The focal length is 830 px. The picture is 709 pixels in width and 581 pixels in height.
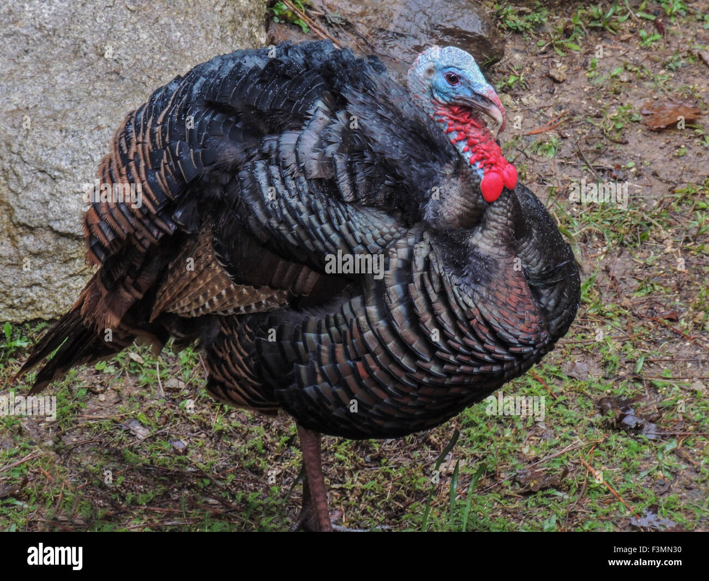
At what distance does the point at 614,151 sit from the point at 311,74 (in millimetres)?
3135

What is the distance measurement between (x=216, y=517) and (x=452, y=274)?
1.88m

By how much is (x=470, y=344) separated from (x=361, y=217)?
2.04ft

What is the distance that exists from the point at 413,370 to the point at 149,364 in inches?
90.6

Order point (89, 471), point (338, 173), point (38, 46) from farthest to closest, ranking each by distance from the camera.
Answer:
1. point (38, 46)
2. point (89, 471)
3. point (338, 173)

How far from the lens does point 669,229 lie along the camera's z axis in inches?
210

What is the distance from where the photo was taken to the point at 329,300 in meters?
3.23

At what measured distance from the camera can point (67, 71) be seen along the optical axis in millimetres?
5223

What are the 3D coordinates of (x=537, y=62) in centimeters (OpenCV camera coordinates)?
(143, -178, 651)

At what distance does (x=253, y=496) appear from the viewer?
14.0 ft

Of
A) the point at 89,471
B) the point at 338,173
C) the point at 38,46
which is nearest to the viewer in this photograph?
the point at 338,173

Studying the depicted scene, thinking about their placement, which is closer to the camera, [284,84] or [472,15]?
[284,84]

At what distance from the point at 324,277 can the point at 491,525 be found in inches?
61.5

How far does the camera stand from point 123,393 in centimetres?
476

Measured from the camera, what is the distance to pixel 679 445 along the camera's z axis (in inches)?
166

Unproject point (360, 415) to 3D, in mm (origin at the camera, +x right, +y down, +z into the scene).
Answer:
(24, 481, 3213)

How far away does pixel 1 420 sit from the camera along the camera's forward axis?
453cm

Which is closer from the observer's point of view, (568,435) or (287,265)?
(287,265)

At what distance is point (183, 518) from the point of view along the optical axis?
411cm

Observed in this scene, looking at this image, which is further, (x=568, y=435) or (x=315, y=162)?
(x=568, y=435)

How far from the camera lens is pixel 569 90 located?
20.7 ft

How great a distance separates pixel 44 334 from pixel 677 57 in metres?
5.01

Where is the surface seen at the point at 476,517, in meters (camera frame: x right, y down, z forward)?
(0.58, 1.08, 3.98)
